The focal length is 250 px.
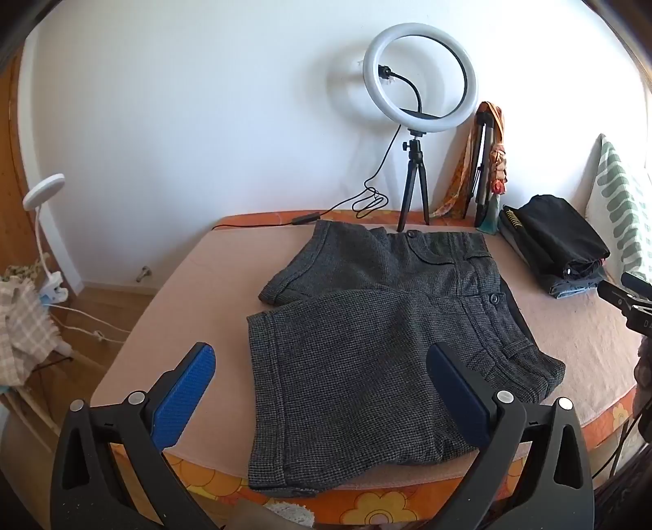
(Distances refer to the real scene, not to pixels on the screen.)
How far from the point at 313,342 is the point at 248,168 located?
513mm

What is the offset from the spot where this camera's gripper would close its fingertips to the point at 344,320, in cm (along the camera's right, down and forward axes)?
(2.8, 2.4, 16.7)

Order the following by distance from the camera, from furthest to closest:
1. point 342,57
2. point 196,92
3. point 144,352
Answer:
1. point 196,92
2. point 342,57
3. point 144,352

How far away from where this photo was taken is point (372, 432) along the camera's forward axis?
181mm

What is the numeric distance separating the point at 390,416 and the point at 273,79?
66.3cm

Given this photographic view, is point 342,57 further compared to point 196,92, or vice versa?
point 196,92

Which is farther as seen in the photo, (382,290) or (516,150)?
(516,150)

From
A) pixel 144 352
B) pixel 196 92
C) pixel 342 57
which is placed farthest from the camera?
pixel 196 92

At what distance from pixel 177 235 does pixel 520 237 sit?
99.2cm

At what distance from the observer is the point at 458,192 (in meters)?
0.536

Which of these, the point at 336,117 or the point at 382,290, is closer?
the point at 382,290

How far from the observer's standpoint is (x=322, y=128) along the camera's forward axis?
0.530 m

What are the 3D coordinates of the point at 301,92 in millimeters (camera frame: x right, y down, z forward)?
(-46, -415, 477)

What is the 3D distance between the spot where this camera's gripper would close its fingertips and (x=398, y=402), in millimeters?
142

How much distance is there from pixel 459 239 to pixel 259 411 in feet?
1.492

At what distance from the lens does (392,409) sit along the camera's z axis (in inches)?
7.94

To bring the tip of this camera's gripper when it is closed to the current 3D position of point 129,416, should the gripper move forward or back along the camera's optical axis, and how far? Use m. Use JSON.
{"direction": "back", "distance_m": 0.080}

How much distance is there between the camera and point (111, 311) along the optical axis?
86.4 centimetres

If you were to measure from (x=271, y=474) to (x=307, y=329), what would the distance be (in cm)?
17.4

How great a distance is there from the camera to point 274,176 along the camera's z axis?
24.26 inches

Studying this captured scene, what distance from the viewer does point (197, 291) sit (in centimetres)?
41.7

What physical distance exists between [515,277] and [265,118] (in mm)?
662

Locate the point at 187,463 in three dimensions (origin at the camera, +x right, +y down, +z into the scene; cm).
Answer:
(-14.4, 20.6, 18.0)

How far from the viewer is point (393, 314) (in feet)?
1.008

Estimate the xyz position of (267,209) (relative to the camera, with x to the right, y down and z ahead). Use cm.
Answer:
(-15.1, -17.1, 67.6)

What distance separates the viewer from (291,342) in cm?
28.6

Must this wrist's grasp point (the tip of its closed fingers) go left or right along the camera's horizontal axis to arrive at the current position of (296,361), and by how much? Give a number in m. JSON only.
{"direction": "left", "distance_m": 0.028}
